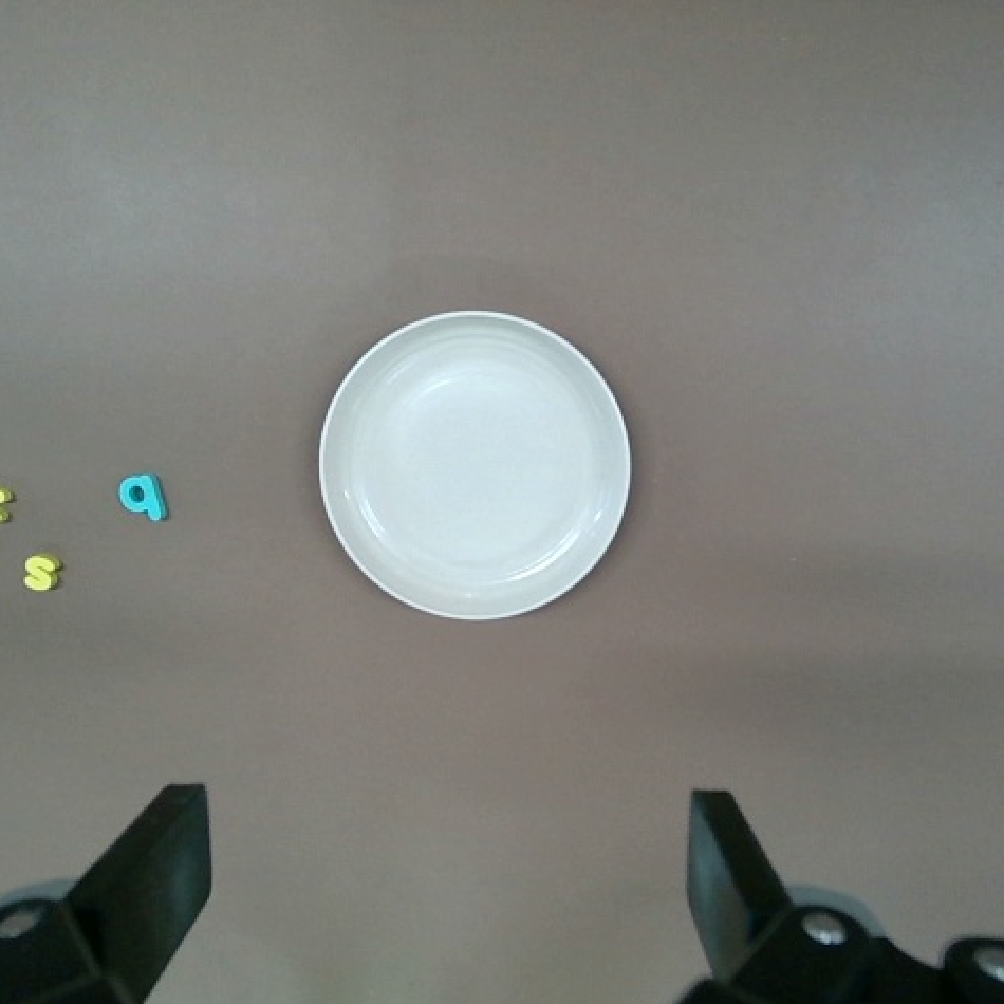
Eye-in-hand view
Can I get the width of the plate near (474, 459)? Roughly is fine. Approx. 20 cm
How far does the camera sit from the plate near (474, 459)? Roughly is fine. Approx. 54 cm
